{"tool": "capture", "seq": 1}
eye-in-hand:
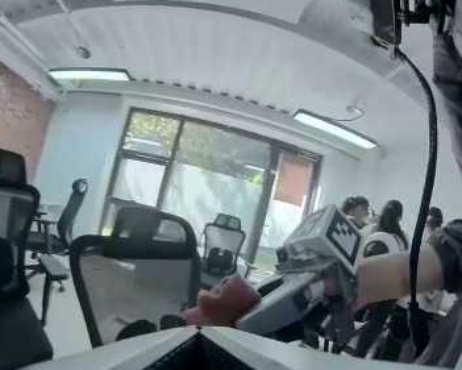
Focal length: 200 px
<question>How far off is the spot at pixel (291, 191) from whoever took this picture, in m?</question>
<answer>Around 3.55 metres.</answer>
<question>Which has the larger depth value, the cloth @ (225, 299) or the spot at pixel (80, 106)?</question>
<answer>The spot at pixel (80, 106).</answer>
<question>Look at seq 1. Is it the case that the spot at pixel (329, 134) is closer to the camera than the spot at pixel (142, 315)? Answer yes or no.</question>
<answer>No.</answer>
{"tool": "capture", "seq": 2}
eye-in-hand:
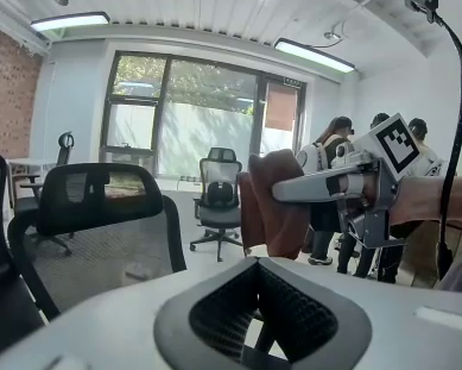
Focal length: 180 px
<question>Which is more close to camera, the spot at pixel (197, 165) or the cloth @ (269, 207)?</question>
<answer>The cloth @ (269, 207).</answer>
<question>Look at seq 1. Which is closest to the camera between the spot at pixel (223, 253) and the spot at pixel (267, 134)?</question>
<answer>The spot at pixel (223, 253).</answer>
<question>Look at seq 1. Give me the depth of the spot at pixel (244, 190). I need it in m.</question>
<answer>Around 3.45 metres.</answer>
